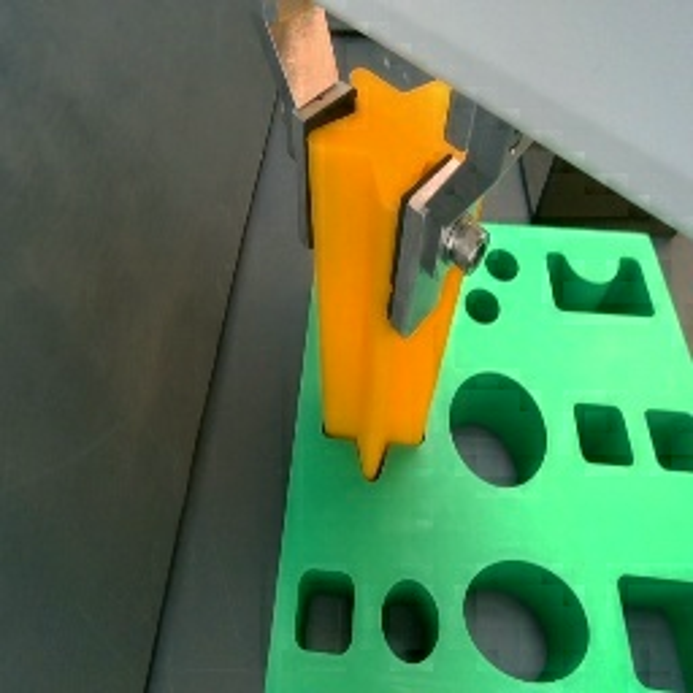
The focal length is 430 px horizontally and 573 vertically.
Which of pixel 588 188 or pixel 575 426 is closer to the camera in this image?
pixel 575 426

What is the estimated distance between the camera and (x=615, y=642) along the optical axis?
190 mm

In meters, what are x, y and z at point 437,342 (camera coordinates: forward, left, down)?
(0.159, -0.037, -0.002)

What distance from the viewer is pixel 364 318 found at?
0.497 ft

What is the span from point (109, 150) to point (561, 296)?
1.052ft

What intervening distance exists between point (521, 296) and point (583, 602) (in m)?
0.14

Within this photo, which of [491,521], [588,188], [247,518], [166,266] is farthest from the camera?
[588,188]

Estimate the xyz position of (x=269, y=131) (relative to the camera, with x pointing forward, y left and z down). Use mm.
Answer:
(432, 70, -167)

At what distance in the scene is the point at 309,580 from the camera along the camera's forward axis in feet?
0.71

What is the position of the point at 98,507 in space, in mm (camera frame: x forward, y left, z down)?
(231, 132, 65)

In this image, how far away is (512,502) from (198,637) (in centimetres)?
18.4

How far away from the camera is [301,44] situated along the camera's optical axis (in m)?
0.12

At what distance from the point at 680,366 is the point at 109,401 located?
337mm

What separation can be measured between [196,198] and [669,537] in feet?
1.12

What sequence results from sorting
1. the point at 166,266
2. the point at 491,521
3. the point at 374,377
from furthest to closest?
1. the point at 166,266
2. the point at 491,521
3. the point at 374,377

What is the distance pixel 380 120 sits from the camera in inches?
5.01

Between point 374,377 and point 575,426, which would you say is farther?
point 575,426

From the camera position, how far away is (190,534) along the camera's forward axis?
266mm

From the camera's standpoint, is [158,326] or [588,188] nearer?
[158,326]

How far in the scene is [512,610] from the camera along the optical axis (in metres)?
0.23

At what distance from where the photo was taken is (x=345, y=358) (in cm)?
17.0

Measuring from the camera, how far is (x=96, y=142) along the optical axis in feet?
0.91
